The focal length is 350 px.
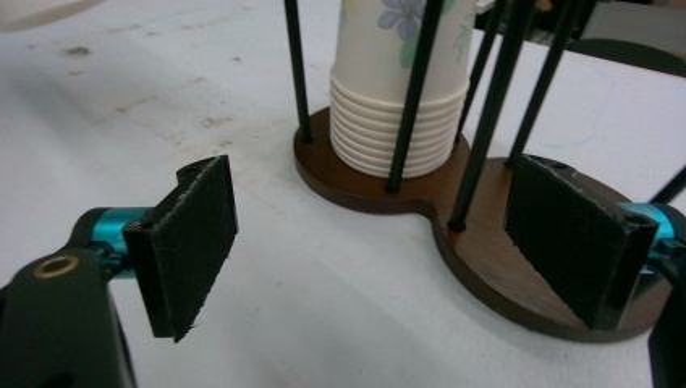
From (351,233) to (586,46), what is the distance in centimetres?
110.0

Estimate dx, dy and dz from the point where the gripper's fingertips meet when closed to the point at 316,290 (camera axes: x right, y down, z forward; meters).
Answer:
(-0.020, 0.033, 0.039)

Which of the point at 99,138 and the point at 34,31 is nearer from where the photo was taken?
the point at 99,138

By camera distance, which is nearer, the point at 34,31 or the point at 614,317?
the point at 614,317

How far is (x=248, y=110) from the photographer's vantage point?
0.860ft

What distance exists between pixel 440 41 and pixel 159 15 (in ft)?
1.370

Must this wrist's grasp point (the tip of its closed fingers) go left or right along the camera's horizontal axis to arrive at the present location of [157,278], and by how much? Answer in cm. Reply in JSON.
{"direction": "left", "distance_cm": 4.5}

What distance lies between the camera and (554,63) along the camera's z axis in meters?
0.159

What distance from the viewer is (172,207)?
74 millimetres

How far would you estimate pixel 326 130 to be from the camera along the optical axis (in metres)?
0.221

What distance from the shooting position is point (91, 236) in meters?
0.076

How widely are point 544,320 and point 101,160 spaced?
248mm

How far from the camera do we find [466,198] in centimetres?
14.9

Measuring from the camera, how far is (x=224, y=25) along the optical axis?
40.9 cm

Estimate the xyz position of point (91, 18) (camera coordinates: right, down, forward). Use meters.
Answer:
(-0.296, -0.209, 0.412)

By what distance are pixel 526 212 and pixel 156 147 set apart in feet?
0.709

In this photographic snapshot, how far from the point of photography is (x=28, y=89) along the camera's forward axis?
279 millimetres

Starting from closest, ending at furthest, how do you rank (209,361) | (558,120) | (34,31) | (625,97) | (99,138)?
(209,361)
(99,138)
(558,120)
(625,97)
(34,31)

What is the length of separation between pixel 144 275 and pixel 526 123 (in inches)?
7.17

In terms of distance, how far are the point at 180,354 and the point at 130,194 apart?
10.2 cm

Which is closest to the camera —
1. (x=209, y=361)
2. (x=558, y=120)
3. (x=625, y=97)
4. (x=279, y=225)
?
(x=209, y=361)

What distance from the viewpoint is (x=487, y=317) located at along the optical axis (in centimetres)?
14.3

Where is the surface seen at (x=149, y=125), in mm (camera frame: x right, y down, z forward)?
(-134, -49, 244)

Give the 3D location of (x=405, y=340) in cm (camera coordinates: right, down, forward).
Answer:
(2.5, 5.6, 13.6)

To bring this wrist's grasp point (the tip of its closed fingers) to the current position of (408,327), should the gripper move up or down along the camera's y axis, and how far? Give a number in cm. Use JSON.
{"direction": "down", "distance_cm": 4.5}

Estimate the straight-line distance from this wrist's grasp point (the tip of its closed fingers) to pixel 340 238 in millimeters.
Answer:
62
